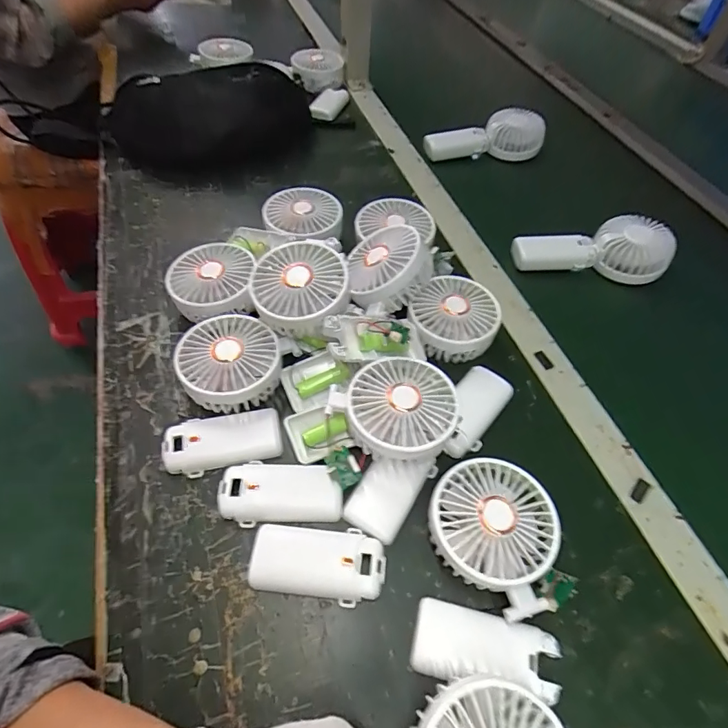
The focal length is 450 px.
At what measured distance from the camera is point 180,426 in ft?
1.235

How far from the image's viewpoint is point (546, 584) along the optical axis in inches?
12.41

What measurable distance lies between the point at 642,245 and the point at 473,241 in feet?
0.646

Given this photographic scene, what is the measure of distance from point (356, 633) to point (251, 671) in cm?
7.0

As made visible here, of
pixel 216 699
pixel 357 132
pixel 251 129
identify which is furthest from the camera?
pixel 357 132

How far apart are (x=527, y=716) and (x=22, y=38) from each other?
3.902 feet

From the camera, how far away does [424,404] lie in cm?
35.0

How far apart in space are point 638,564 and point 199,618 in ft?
1.063

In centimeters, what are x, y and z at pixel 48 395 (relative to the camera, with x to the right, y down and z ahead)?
(-94.1, 9.4, 134.0)

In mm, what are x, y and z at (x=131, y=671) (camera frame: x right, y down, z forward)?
(-149, 196, 287)

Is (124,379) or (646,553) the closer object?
(646,553)

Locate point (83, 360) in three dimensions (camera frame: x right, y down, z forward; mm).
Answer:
(-846, -9, 1352)

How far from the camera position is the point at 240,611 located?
308mm

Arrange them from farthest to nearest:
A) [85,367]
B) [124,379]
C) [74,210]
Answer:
[85,367], [74,210], [124,379]

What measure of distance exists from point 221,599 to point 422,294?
310 millimetres

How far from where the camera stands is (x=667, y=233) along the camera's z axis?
535mm

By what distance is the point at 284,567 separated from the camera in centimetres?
32.0

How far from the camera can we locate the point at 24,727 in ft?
0.736

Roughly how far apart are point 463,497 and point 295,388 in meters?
0.170

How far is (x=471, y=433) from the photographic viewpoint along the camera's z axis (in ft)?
1.269

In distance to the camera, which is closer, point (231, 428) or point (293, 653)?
point (293, 653)

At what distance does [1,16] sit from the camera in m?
0.739

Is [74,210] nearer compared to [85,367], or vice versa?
[74,210]
